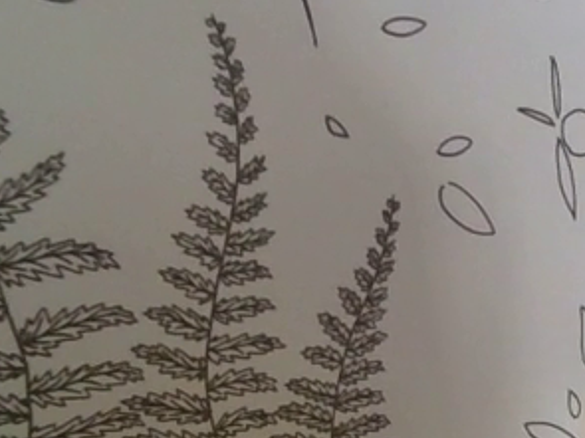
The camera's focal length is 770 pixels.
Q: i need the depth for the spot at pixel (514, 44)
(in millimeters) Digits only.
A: 98
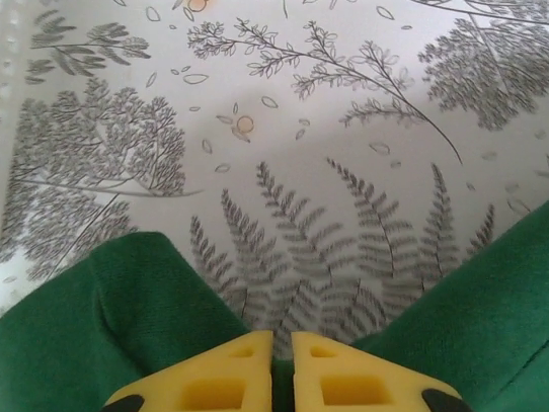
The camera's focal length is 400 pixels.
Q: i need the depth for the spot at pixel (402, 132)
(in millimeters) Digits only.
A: 164
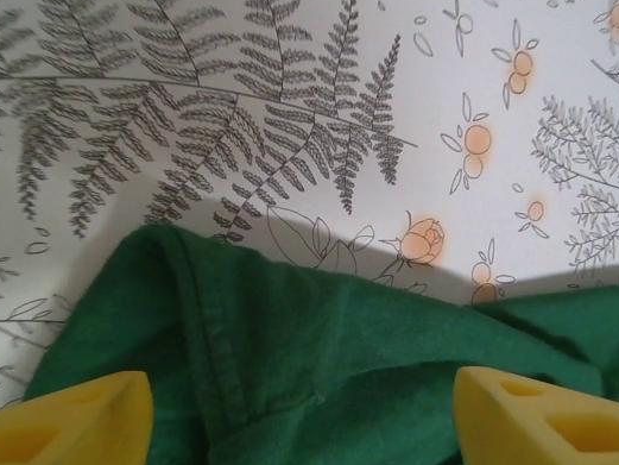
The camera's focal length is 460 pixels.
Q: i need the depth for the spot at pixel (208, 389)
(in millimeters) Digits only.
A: 100
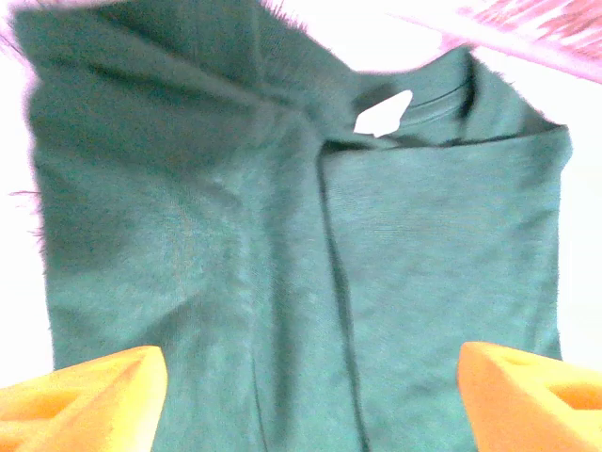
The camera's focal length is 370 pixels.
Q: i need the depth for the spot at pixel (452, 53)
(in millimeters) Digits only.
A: 218
